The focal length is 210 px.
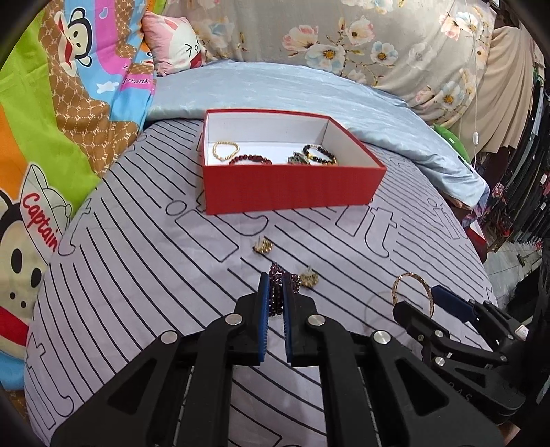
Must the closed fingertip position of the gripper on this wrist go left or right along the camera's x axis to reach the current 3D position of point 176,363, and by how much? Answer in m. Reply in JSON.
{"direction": "left", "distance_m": 0.031}

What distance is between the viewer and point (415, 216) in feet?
0.969

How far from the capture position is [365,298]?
0.193 metres

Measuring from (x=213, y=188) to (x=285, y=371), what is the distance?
0.181 metres

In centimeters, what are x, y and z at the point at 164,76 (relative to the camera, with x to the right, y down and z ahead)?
(-45.3, -60.5, 62.3)

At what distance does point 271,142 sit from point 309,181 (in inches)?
7.19

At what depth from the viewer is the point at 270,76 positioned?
2.385ft

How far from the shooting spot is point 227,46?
81.5cm

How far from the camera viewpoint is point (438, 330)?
96 millimetres

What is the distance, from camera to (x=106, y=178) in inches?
9.66

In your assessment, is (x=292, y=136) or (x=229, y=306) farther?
(x=292, y=136)

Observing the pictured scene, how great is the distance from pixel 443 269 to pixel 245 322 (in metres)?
0.300

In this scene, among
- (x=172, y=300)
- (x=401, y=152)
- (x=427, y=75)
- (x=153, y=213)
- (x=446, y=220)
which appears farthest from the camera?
(x=427, y=75)

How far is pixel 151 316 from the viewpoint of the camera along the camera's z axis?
5.78 inches

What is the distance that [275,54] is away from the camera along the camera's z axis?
878mm

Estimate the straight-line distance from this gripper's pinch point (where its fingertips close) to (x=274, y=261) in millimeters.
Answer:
78

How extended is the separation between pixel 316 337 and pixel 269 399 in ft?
0.359

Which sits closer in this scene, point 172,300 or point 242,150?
point 172,300

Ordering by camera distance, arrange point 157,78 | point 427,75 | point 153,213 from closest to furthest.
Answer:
point 153,213 < point 157,78 < point 427,75

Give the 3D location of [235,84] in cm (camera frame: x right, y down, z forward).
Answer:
(-12.2, -43.1, 54.6)

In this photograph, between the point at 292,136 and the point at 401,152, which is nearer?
the point at 292,136

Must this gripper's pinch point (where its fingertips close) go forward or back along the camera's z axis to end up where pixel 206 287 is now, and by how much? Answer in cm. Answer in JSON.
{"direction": "forward", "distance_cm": 4.7}

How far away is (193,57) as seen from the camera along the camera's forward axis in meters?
0.716

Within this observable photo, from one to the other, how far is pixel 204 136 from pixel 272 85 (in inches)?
19.88

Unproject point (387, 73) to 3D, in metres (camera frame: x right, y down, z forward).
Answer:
(0.661, -0.881, 0.880)

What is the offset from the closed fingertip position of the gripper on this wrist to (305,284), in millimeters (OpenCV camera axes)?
(28, 23, 60)

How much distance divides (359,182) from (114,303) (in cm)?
30.2
